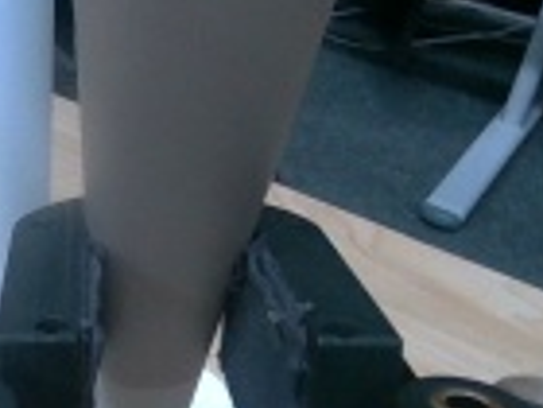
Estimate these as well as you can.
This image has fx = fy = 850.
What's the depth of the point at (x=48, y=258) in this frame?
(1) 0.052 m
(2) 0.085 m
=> (2)
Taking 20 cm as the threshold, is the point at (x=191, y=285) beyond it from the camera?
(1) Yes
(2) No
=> (2)
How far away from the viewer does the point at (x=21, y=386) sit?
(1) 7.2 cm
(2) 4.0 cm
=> (1)
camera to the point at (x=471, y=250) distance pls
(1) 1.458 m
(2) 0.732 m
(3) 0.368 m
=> (1)
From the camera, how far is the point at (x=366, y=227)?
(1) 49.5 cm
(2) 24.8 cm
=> (1)
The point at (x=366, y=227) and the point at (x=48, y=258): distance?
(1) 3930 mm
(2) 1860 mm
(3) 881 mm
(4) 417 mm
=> (4)
